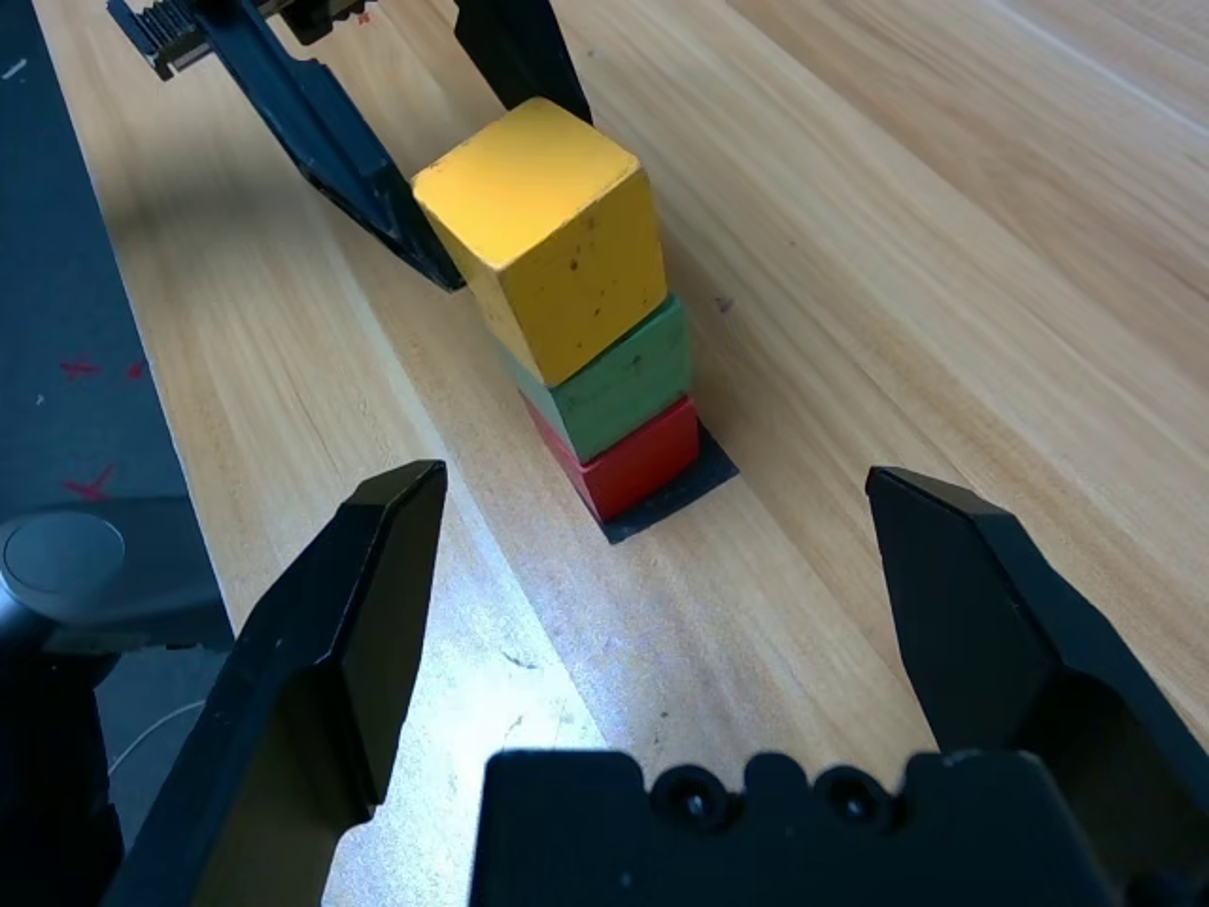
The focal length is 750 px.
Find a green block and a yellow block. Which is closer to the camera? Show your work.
Green block: pixel (639, 376), depth ≈ 20.1 cm
Yellow block: pixel (539, 206), depth ≈ 15.7 cm
Compare the depths: 15.7 < 20.1
Answer: yellow block
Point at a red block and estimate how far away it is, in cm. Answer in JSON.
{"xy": [656, 452], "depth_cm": 23.4}
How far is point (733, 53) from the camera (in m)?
0.355
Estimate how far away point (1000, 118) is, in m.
0.308
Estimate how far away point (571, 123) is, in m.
0.170
